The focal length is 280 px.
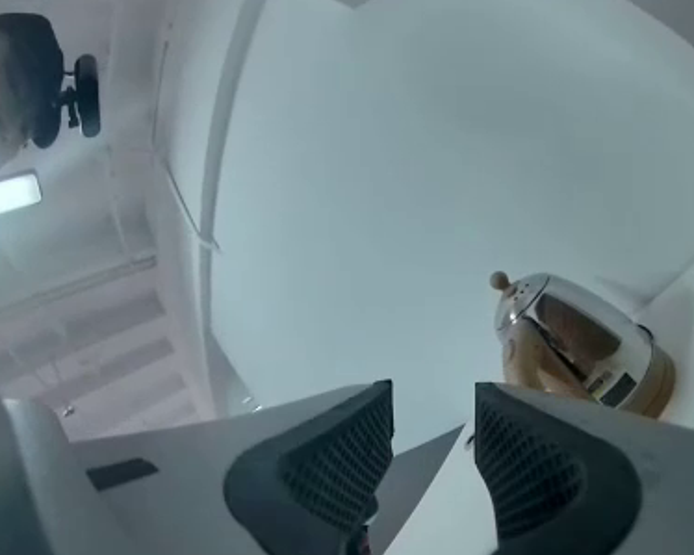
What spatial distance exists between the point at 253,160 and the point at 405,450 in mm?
1064

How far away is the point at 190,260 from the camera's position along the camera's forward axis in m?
1.653

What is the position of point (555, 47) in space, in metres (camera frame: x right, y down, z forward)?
(0.271, -0.328, 0.240)

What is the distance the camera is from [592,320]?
0.667ft

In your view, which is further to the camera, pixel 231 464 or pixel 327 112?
pixel 327 112

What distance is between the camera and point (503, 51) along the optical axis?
0.297 metres

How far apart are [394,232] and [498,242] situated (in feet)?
0.730

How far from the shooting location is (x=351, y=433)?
0.292 ft

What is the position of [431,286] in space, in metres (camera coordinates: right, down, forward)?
(0.169, 0.021, 0.549)

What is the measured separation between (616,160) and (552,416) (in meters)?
0.399

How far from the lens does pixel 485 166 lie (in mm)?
387

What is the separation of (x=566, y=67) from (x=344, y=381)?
3.255 ft

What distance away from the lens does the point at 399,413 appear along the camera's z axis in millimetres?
787

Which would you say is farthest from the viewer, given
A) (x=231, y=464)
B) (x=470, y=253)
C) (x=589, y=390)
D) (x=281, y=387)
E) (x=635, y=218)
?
(x=281, y=387)

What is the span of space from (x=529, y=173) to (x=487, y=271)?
0.616 ft

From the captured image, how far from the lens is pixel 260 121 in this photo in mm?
812

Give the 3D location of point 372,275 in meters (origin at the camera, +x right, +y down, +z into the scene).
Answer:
(0.058, -0.004, 0.663)

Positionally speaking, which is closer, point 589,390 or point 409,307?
point 589,390

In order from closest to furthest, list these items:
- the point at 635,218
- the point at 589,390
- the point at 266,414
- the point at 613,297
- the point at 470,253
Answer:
the point at 266,414, the point at 589,390, the point at 635,218, the point at 613,297, the point at 470,253

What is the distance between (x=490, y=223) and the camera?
41.4cm

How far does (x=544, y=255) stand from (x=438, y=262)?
0.664ft

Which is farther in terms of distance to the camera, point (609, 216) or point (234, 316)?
point (234, 316)

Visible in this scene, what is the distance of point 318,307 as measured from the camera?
88.1 cm
